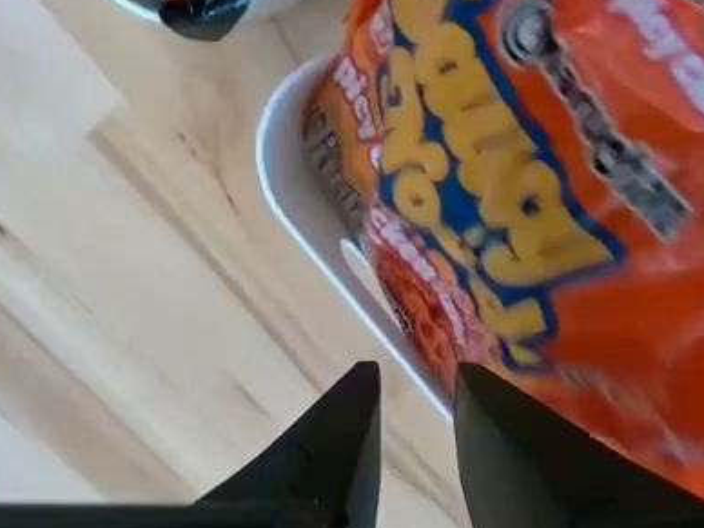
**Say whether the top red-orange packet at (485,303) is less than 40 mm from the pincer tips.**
yes

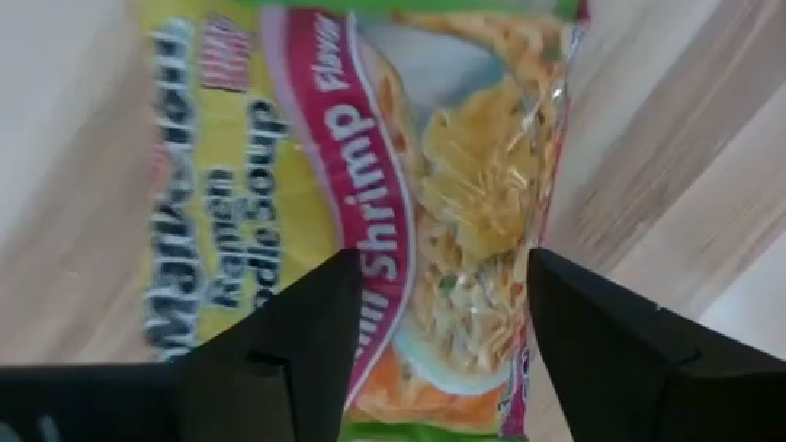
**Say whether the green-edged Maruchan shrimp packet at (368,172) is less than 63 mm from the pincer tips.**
yes

